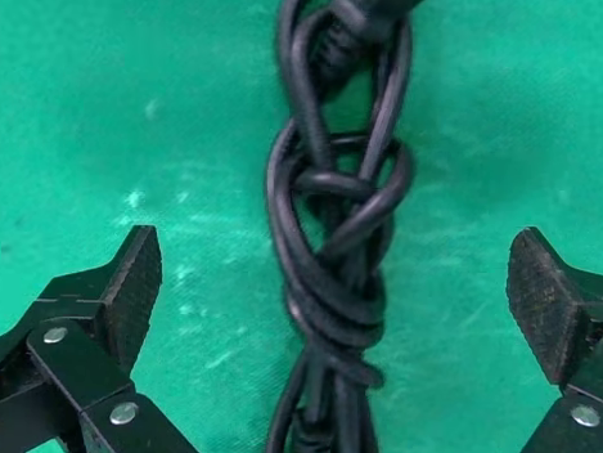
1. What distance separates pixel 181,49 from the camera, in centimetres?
roughly 17.6 cm
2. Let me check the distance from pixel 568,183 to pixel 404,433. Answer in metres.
roughly 0.112 m
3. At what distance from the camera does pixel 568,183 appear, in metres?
roughly 0.191 m
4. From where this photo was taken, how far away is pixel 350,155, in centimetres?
roughly 17.9 cm
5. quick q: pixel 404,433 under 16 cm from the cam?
no
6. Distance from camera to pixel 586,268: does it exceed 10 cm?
yes
